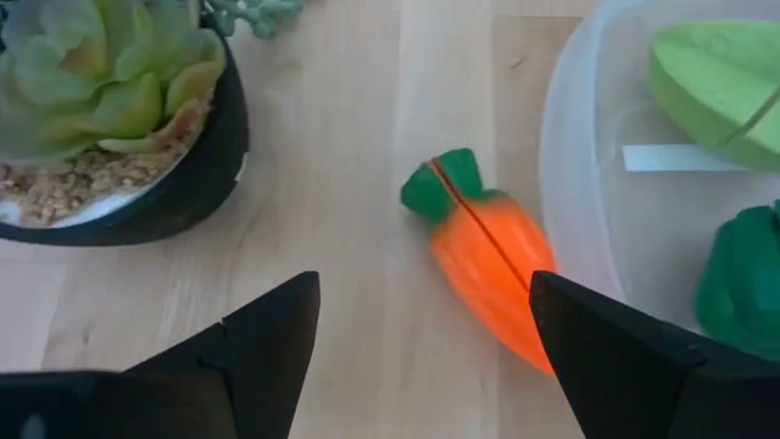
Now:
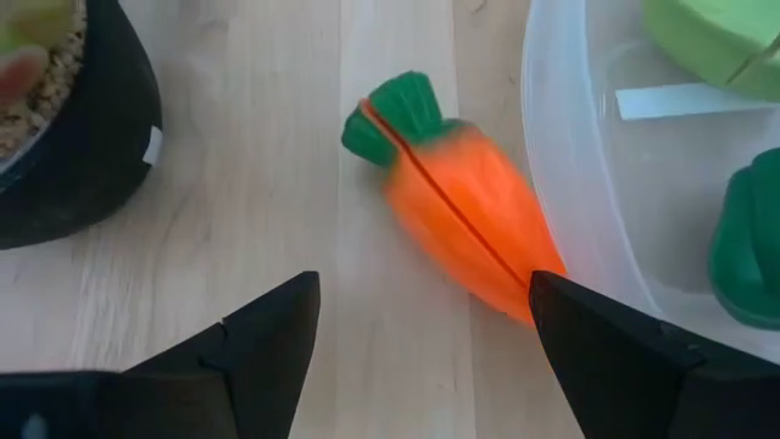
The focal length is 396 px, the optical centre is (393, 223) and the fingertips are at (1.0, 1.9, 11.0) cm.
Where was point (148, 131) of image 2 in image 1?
[241, 157]
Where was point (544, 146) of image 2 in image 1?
[559, 189]
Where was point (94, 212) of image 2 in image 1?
[192, 220]
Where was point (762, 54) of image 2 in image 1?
[740, 130]
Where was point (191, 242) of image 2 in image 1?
[262, 249]
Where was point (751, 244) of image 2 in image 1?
[728, 288]
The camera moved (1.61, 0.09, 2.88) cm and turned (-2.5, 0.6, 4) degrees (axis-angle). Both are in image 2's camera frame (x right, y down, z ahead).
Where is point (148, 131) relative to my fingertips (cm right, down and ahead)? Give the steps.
In image 1: (241, 157)
Lens distortion: small
Without the rotation = (241, 157) rotated by (2.5, -0.6, -4) degrees = (230, 150)
Parallax in x = 230 - 148 = 82 px
Pixels from centre = 230 - 393 = -163 px
Depth = (focal length * move right - pixels from centre * move ahead) / parallax = (396 * 1.61 - (-163) * 2.88) / 82 = (637.56 - (-469.44)) / 82 = 1107 / 82 = 13.5 cm
Right of the camera: about -8.5 cm
Down from the camera: about -3.2 cm
From the fingertips = (right, down, depth) - fingertips = (-8.5, -3.2, 13.5) - (1.0, 1.9, 11.0) = (-9.5, -5.1, 2.5) cm
Between the fingers? no
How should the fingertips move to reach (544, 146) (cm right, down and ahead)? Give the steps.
In image 1: (559, 189)
Lens distortion: small
Without the rotation = (559, 189) rotated by (2.5, -0.6, -4) degrees = (552, 160)
Parallax in y = 160 - 146 = 14 px
Pixels from centre = 160 - 223 = -63 px
Depth = (focal length * move down - pixels from centre * move ahead) / parallax = (396 * 0.09 - (-63) * 2.88) / 14 = (35.64 - (-181.44)) / 14 = 217.08 / 14 = 15.5 cm
Right of the camera = (x - centre x) * depth / focal length = (544 - 393) * 15.5 / 396 = 5.9 cm
Down from the camera = (y - centre y) * depth / focal length = (146 - 223) * 15.5 / 396 = -3.0 cm
From the fingertips = (right, down, depth) - fingertips = (5.9, -3.0, 15.5) - (1.0, 1.9, 11.0) = (4.9, -4.9, 4.5) cm
Between the fingers? no
